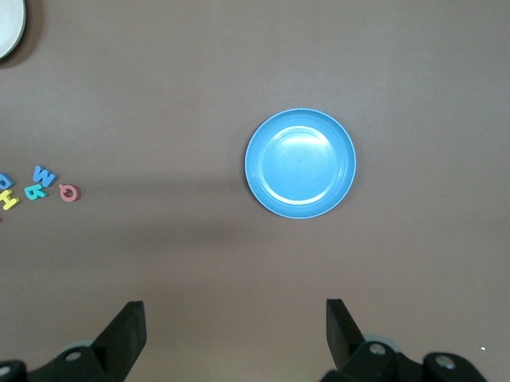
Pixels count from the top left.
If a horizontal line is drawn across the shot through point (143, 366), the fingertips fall above it.
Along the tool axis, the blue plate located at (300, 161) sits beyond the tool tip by 41.5 centimetres.
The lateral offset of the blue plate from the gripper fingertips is 9.5 centimetres right.
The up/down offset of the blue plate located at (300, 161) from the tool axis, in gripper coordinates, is 6.9 centimetres up.
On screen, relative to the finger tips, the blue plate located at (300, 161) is higher.
